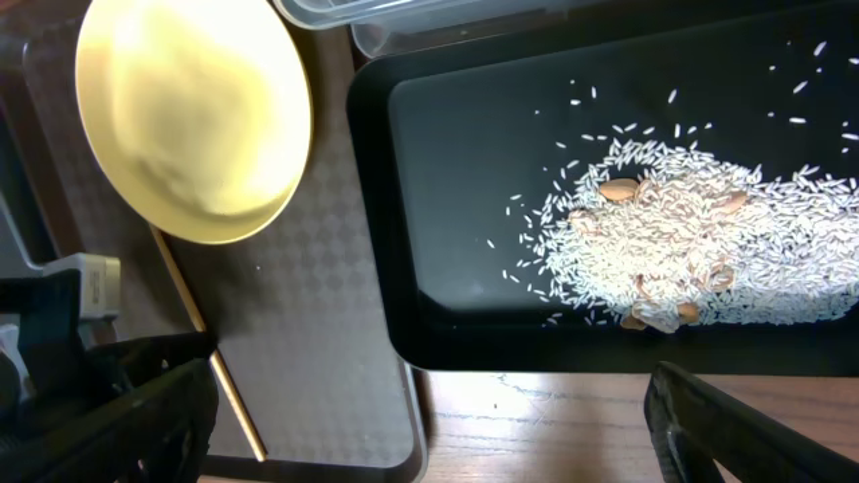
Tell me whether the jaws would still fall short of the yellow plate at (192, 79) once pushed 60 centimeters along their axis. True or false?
false
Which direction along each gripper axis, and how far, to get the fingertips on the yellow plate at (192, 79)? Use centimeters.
16.4 centimeters to the left; 4.8 centimeters up; 24.6 centimeters forward
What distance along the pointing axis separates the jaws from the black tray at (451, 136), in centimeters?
about 19.8 centimeters
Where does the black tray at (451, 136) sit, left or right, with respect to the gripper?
right
